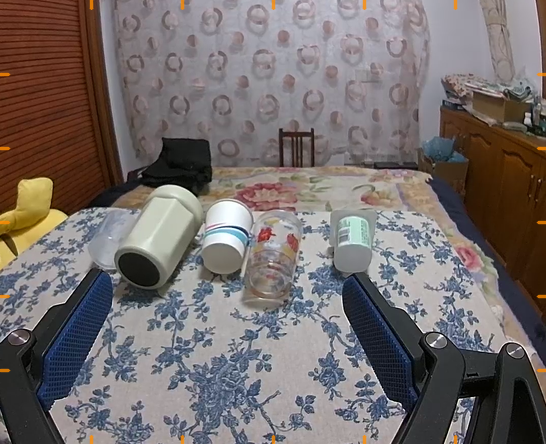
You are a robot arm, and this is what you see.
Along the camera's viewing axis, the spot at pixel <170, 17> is 1.79 m out.
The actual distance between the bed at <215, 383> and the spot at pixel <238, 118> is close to 2.07 m.
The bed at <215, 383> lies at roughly 0.25 m from the camera.
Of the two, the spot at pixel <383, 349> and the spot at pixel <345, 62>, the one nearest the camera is the spot at pixel <383, 349>.
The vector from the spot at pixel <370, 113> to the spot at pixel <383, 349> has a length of 2.17 m.
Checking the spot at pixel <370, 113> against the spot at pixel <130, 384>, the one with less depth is the spot at pixel <130, 384>.
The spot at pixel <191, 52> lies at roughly 1.91 m from the camera.
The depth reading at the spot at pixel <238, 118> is 2.12 m.
